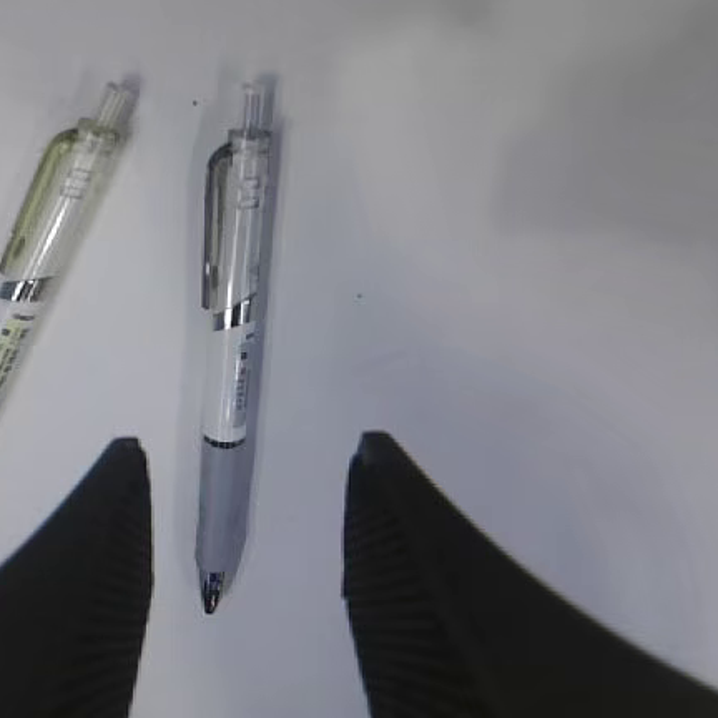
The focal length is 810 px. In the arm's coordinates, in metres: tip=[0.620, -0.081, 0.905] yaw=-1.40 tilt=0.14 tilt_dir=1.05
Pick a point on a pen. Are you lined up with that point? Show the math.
Pen: at (77, 157)
Where the gripper would land: (273, 255)
Gap right in the image ≈ -0.049 m
Gap up in the image ≈ 0.027 m
Image right, in the arm's axes = (cos(yaw), sin(yaw)) = (cos(-1.40), sin(-1.40)) = (0.170, -0.985)
Image up, in the arm's axes = (-sin(yaw), cos(yaw)) = (0.985, 0.170)
Move = gap right × image right + gap up × image up = -0.049 × (0.170, -0.985) + 0.027 × (0.985, 0.170) = (0.018, 0.053) m
Target = tip + move = (0.620, -0.081) + (0.018, 0.053) = (0.638, -0.028) m
Distance to move = √(0.018² + 0.053²) = 0.056 m
Lined up (within 0.02 m)? 0.056 ≥ 0.02, so no
